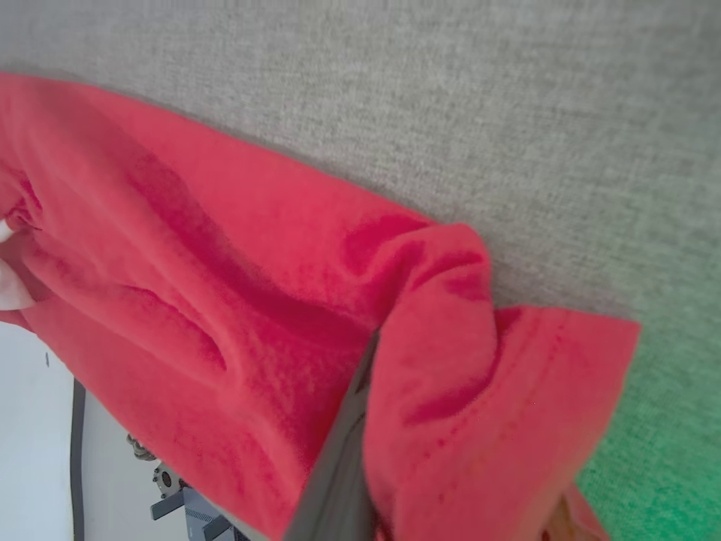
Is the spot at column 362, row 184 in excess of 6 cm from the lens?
Yes.

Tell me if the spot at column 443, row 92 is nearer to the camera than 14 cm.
Yes.

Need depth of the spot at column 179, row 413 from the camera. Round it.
13 cm.

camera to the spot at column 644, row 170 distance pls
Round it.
6 cm.

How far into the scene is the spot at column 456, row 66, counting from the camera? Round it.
8 cm.

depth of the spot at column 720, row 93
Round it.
6 cm.

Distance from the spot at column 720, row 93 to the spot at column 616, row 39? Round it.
2 cm.

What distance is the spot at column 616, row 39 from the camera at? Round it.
6 cm.

